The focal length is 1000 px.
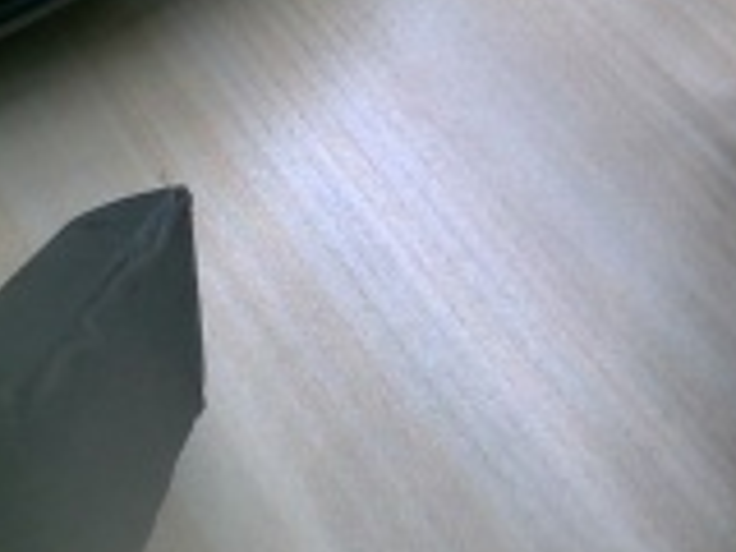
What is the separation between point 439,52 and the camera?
0.143m

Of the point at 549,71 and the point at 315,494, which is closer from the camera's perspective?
the point at 315,494

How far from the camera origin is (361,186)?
135 millimetres

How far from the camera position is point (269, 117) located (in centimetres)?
14.1

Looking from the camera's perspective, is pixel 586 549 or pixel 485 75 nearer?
pixel 586 549

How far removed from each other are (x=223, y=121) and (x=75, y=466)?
0.273 feet

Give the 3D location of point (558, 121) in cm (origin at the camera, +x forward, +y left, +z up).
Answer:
(13.7, -2.7, 2.2)

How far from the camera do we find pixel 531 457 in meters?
0.119

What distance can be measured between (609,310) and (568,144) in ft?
0.081

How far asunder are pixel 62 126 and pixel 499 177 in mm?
62

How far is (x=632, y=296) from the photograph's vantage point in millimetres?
126

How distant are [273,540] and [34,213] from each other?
0.055 metres

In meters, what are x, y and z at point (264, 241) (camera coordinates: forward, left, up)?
(0.133, 0.013, 0.005)

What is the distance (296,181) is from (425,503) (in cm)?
4.6

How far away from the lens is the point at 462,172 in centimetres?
13.5

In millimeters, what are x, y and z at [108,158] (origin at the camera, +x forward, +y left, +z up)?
(140, 35, 16)

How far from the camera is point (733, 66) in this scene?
138 mm

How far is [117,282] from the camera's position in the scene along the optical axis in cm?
7.1

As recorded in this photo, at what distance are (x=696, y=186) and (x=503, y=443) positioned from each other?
0.144ft

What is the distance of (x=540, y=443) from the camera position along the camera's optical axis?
0.120 meters

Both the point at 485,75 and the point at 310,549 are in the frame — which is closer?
the point at 310,549
